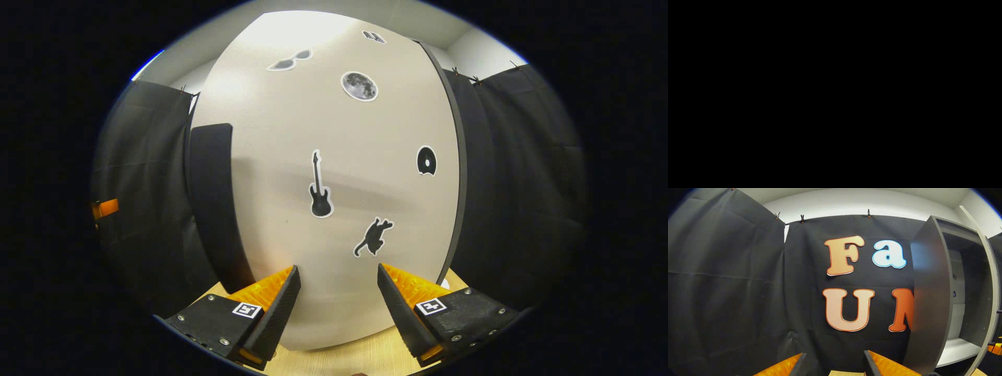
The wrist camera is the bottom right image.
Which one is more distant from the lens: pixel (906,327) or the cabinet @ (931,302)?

pixel (906,327)

